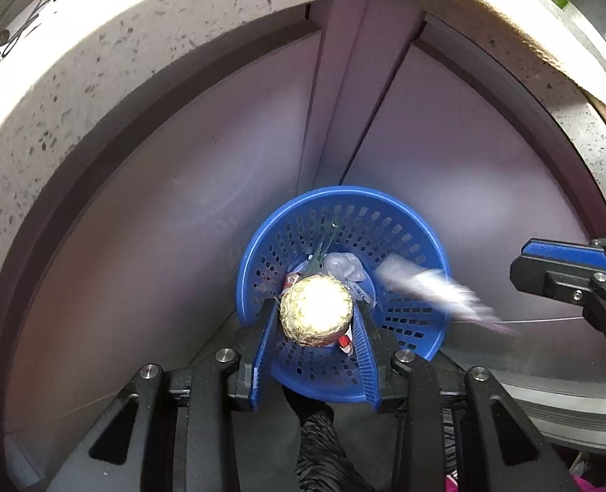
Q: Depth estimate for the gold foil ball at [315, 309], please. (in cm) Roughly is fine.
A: 11 centimeters
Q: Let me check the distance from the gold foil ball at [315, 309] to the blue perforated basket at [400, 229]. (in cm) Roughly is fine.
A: 25 centimeters
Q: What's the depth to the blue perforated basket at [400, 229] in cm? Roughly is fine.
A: 32 centimeters
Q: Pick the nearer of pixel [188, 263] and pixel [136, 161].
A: pixel [136, 161]
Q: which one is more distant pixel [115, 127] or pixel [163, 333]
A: pixel [163, 333]
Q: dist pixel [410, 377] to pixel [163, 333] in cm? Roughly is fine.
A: 31 centimeters
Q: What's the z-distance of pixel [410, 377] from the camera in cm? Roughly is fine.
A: 7 centimeters
